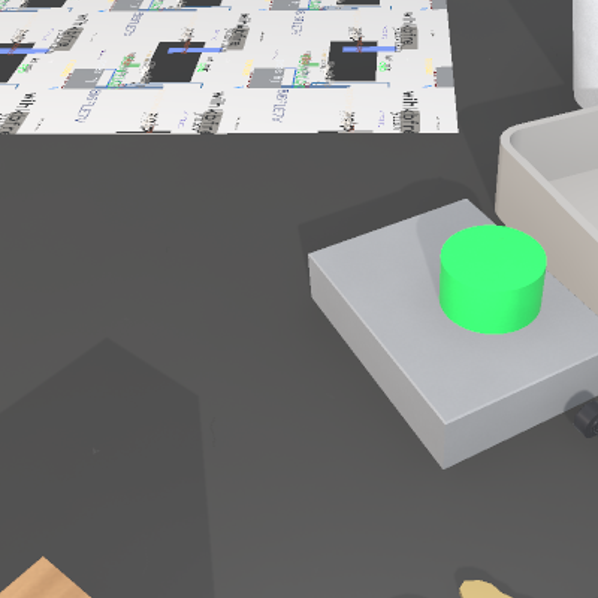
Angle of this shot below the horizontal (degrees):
41
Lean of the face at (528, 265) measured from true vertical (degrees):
90
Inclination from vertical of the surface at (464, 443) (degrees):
0
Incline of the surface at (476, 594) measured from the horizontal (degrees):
0
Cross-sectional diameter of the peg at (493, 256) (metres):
0.03
